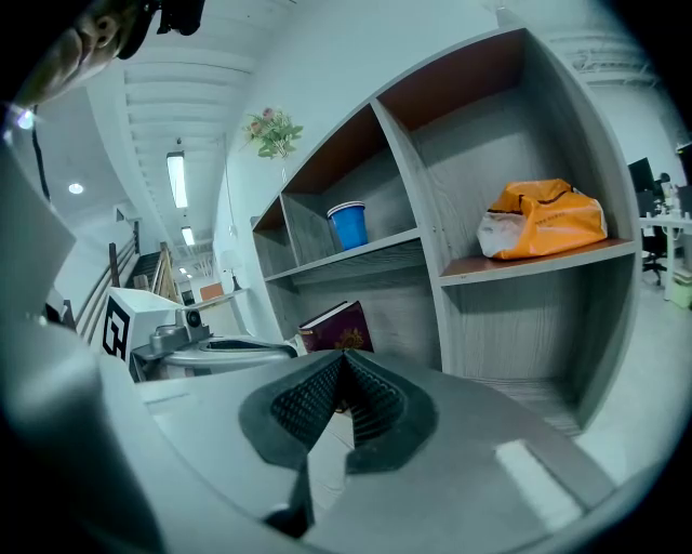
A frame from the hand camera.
- Estimate the distance between the camera and the cup at x=349, y=225. Roughly is fine.
- 293 millimetres
- Compute the norm of the vector from the cup at x=349, y=225 to the spot at x=470, y=271. Roughly is fine.
- 208 millimetres
- Quick sanity check: the spot at x=470, y=271 more than 290 millimetres out from the camera?
- no
- From the camera's point of view, is the spot at x=208, y=221 or the spot at x=297, y=193 farther away?
- the spot at x=208, y=221
